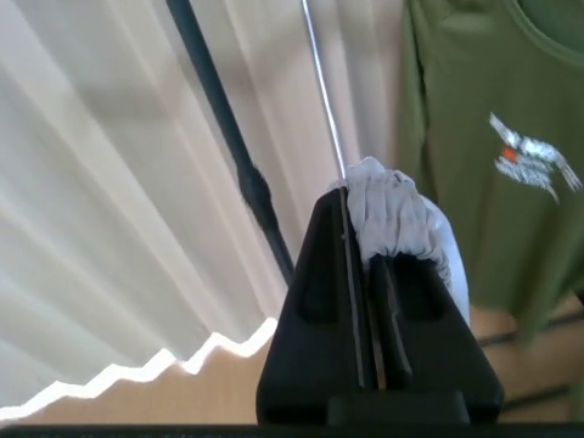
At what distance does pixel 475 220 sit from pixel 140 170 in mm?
563

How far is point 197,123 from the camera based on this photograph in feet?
2.096

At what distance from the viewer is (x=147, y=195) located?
0.744 meters

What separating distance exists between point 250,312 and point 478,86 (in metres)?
0.799

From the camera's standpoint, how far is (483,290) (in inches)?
26.15

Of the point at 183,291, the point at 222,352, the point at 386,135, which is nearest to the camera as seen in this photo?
the point at 386,135

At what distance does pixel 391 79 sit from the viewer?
614mm

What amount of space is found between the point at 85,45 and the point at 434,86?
0.468 meters

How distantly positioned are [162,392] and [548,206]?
1152 millimetres

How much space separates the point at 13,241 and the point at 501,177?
2.841ft

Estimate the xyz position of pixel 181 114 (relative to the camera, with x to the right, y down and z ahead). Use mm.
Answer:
(-168, -161, 627)

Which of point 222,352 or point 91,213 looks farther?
point 222,352

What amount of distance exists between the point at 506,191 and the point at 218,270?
2.086ft

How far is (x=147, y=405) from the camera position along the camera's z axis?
3.903 ft

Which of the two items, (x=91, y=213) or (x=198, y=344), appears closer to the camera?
(x=91, y=213)

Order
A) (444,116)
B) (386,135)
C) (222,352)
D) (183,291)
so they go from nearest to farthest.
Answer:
(444,116)
(386,135)
(183,291)
(222,352)

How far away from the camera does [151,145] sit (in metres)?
0.672

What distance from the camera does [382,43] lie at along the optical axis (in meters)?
0.578

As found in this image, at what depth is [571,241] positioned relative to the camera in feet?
1.515

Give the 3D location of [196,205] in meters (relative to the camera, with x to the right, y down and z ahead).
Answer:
(-0.178, -0.026, 0.769)

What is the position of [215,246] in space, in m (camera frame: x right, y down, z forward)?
(-0.158, 0.059, 0.862)

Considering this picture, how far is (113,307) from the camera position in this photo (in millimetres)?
986

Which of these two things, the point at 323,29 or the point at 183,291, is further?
the point at 183,291
